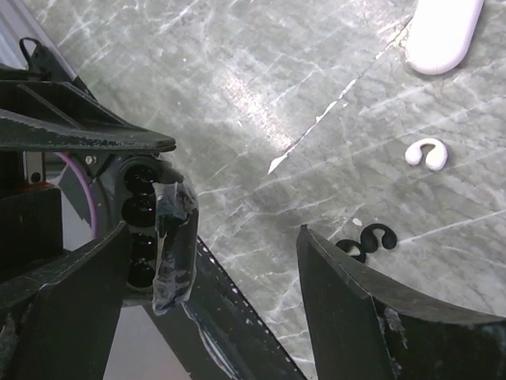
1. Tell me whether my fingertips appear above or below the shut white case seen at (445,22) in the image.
below
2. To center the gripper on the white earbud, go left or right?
right
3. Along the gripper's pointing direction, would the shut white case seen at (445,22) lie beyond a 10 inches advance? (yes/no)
no
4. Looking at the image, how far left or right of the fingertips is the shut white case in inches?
6.0 right
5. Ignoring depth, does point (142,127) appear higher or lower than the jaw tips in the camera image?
higher
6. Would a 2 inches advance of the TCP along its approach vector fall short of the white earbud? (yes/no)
yes
